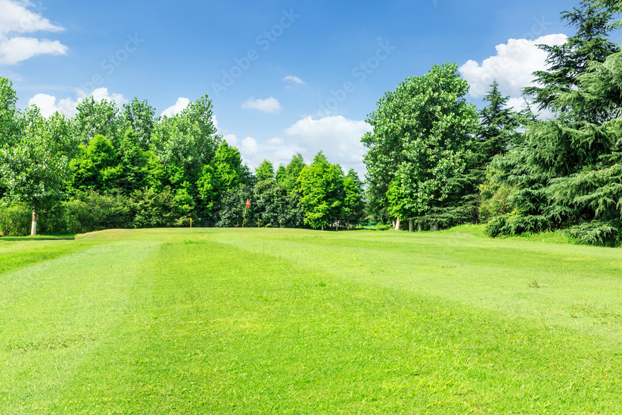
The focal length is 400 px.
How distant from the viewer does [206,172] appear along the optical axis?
2342 inches

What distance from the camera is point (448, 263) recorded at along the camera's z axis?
1316 centimetres

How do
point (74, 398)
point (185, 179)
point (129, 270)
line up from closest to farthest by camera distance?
point (74, 398), point (129, 270), point (185, 179)

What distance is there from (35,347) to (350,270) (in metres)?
7.97

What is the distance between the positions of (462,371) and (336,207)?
60.5 m

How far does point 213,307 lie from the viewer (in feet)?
23.3

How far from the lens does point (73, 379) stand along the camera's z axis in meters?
3.96

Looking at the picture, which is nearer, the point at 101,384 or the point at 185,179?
the point at 101,384

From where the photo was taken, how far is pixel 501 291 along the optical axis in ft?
27.5

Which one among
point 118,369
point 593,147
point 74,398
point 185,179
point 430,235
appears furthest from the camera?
point 185,179

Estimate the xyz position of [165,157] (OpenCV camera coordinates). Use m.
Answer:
(-20.92, -7.23, 56.70)

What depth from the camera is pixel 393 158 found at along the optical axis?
151 feet

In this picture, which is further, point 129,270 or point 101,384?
point 129,270

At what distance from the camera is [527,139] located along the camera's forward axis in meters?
26.9

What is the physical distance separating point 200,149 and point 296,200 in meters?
16.8

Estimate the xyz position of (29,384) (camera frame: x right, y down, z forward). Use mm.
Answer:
(-2748, 1725, 3836)

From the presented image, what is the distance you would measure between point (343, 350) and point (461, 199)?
3952 cm

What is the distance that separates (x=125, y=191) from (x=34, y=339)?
174ft

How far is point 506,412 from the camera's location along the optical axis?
3543 mm

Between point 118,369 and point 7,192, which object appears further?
point 7,192

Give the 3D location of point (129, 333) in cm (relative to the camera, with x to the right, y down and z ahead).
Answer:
(-252, 174, 547)

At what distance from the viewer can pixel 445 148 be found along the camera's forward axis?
139 ft

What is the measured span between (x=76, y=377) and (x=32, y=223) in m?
41.4
